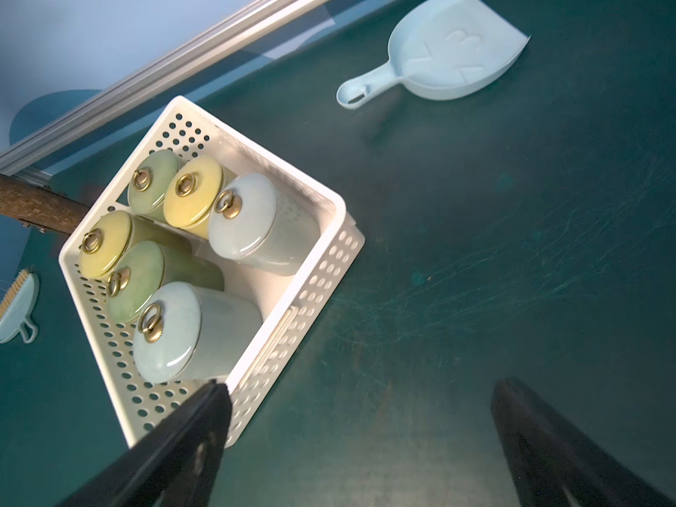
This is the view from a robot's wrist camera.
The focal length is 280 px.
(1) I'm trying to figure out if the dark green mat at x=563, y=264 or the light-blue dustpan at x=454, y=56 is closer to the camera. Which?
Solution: dark green mat
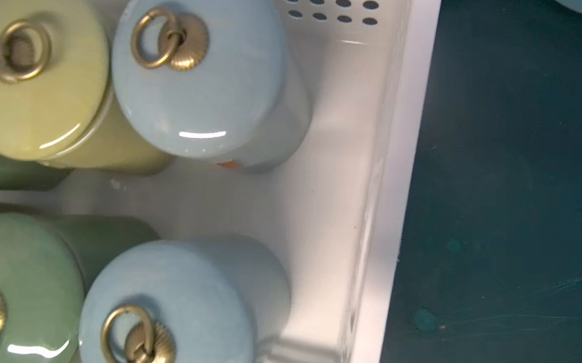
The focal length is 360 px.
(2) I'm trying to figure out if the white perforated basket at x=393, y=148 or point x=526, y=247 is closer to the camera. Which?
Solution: white perforated basket at x=393, y=148
